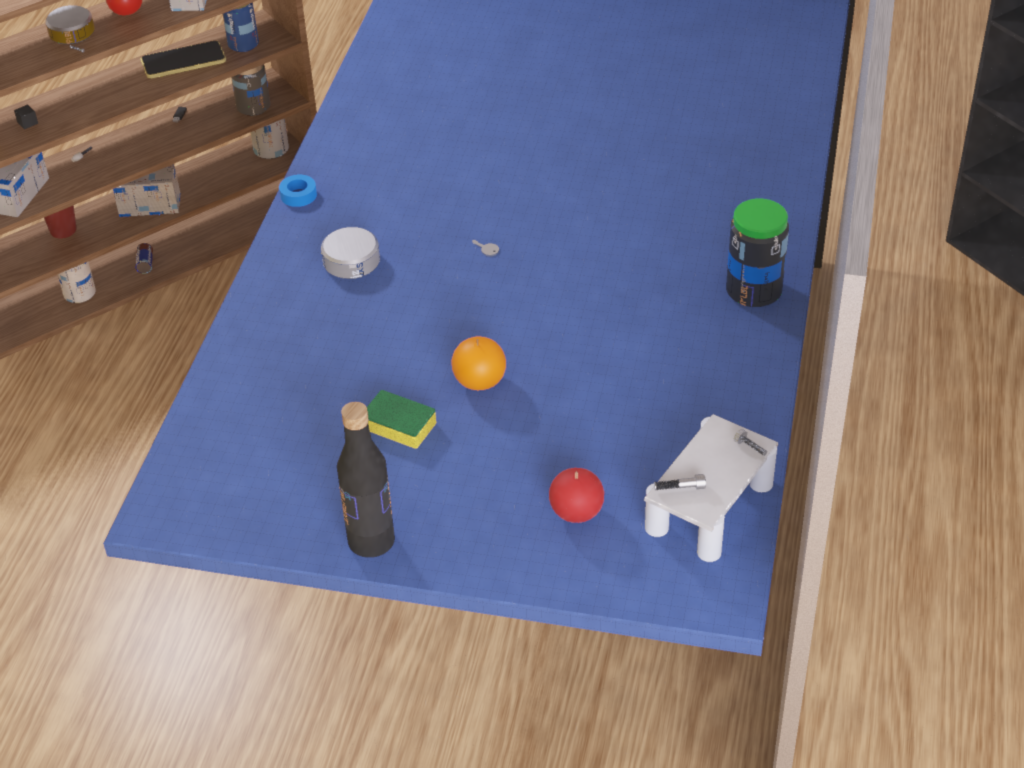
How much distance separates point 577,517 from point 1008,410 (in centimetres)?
138.1

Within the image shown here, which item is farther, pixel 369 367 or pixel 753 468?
pixel 369 367

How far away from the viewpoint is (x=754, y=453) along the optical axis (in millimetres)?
2170

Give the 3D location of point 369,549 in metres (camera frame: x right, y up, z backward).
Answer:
(-0.177, -0.206, -2.143)

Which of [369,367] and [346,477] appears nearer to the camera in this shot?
[346,477]

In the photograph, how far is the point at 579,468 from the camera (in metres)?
2.172

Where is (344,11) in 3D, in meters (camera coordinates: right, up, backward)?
(-0.418, 0.929, -4.293)

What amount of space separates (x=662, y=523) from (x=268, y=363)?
0.625m

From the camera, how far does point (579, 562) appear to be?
2139mm

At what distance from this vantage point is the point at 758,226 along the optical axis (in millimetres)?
2374

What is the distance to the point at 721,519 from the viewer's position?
82.46 inches

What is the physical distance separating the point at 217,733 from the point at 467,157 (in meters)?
1.008

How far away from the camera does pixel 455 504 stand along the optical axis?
2.214 metres

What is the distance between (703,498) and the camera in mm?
2118

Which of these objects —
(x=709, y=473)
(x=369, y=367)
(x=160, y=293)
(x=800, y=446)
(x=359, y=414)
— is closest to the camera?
(x=359, y=414)

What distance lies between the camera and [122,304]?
352.1 centimetres

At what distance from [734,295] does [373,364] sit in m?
0.525
